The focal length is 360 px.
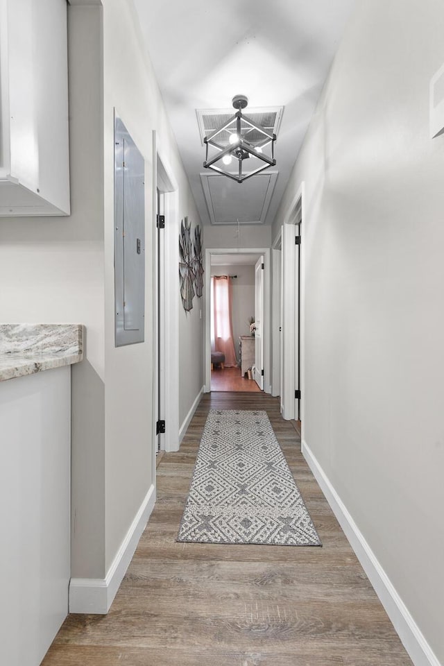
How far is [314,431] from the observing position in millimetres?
2406

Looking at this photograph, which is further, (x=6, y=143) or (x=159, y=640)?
(x=159, y=640)

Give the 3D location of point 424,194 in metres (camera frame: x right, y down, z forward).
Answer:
(0.59, -0.40, 1.04)

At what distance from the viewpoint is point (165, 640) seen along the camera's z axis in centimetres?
113

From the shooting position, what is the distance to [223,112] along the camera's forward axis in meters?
2.44

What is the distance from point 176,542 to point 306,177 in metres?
2.51

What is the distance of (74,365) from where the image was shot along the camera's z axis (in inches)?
48.4

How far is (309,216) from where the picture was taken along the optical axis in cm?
257

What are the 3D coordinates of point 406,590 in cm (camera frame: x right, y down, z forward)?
(58, 81, 112)

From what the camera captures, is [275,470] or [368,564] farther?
[275,470]

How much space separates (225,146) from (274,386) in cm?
310

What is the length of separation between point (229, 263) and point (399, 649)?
24.2 ft

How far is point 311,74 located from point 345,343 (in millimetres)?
1598

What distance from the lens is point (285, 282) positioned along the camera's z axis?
12.0 ft

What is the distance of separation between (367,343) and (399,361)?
301 millimetres

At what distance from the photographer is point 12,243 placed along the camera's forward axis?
1227 millimetres

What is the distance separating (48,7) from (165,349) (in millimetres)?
2019

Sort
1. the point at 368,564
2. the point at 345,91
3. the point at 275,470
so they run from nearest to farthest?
the point at 368,564 < the point at 345,91 < the point at 275,470

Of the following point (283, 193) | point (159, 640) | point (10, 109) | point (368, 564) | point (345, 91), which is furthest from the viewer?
point (283, 193)

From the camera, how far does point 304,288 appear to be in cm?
276

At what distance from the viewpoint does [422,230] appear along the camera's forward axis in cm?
105

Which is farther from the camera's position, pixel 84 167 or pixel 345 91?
pixel 345 91

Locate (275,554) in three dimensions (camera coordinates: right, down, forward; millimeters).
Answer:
(234, 965, 1552)
